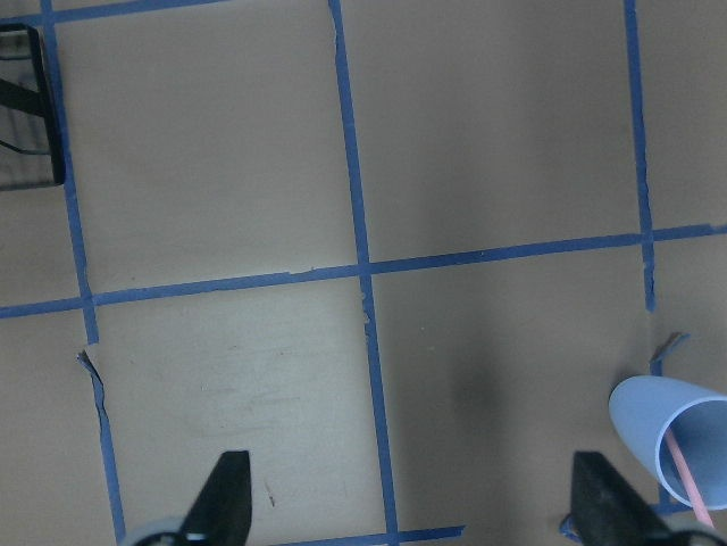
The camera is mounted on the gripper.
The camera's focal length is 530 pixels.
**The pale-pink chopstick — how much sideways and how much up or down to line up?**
right 20.9 centimetres and down 11.5 centimetres

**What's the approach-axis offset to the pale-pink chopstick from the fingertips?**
around 18.5 centimetres

